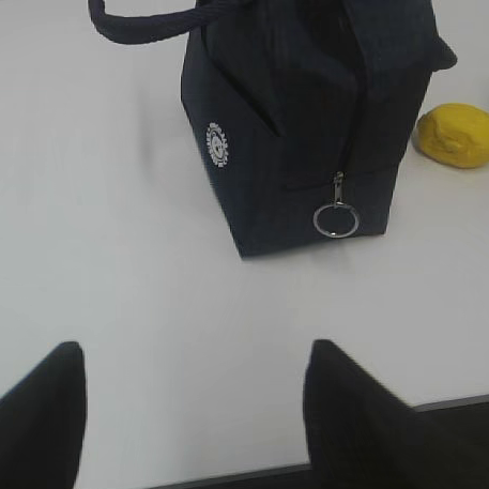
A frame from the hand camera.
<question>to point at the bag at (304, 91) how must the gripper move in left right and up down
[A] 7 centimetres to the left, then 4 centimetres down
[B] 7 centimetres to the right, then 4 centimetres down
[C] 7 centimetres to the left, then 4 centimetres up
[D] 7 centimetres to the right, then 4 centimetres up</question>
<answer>[D] 7 centimetres to the right, then 4 centimetres up</answer>
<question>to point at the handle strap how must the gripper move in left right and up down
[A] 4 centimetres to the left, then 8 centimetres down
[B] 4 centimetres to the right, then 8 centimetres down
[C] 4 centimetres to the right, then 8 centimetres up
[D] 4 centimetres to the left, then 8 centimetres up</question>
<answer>[D] 4 centimetres to the left, then 8 centimetres up</answer>
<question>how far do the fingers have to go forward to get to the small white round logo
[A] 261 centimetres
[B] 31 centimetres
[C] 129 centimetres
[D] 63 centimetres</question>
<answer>[B] 31 centimetres</answer>
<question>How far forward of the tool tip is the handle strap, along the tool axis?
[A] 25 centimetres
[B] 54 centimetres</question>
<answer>[A] 25 centimetres</answer>
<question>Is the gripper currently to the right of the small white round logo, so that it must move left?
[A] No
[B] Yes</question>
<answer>[A] No</answer>
